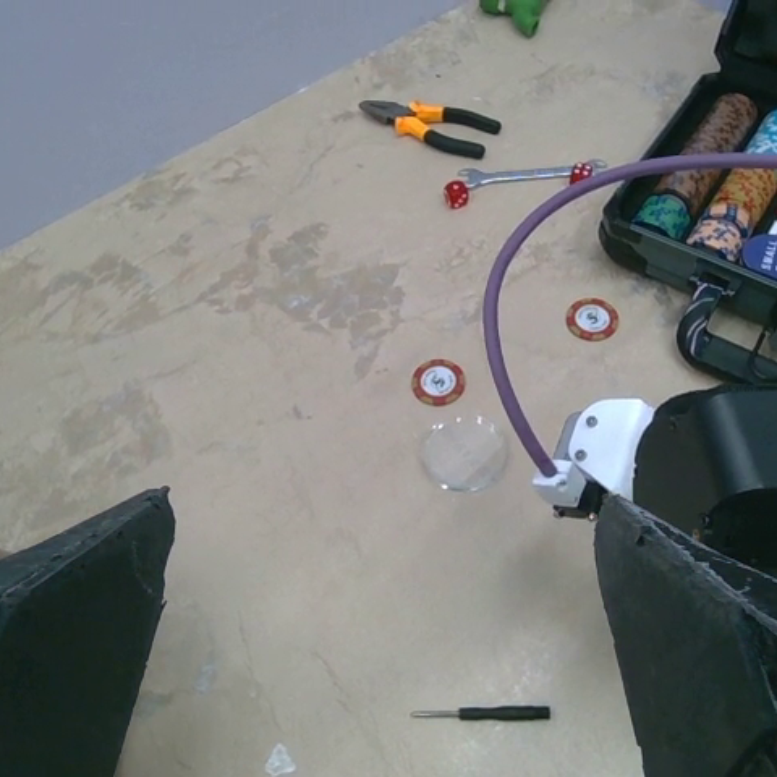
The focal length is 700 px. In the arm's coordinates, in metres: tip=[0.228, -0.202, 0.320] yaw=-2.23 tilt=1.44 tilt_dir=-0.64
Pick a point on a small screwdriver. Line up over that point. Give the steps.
Small screwdriver: pixel (470, 713)
Spot straight below the gripper: (461, 730)
Gap right in the picture ≈ 0.006 m
Gap up in the picture ≈ 0.008 m
Picture right, in the arm's axes = (cos(yaw), sin(yaw)) = (cos(-2.23), sin(-2.23)) = (-0.612, -0.790)
Picture up, in the arm's axes = (-sin(yaw), cos(yaw)) = (0.790, -0.612)
Move = gap right × picture right + gap up × picture up = 0.006 × (-0.612, -0.790) + 0.008 × (0.790, -0.612) = (0.003, -0.010) m
New position = tip + move = (0.228, -0.202) + (0.003, -0.010) = (0.231, -0.212) m
Length of the move = √(0.003² + (-0.010)²) = 0.010 m
Lined up before the move (within 0.02 m)? 0.010 < 0.02, so yes
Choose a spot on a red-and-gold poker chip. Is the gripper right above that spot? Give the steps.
Red-and-gold poker chip: pixel (437, 379)
Spot straight below the gripper: (461, 730)
Gap right in the picture ≈ -0.009 m
Gap up in the picture ≈ 0.240 m
Picture right, in the arm's axes = (cos(yaw), sin(yaw)) = (cos(-2.23), sin(-2.23)) = (-0.612, -0.790)
Picture up, in the arm's axes = (-sin(yaw), cos(yaw)) = (0.790, -0.612)
Move = gap right × picture right + gap up × picture up = -0.009 × (-0.612, -0.790) + 0.240 × (0.790, -0.612) = (0.195, -0.140) m
New position = tip + move = (0.228, -0.202) + (0.195, -0.140) = (0.423, -0.342) m
Length of the move = √(0.195² + (-0.140)²) = 0.240 m
Lined up (within 0.02 m)? 0.240 ≥ 0.02, so no
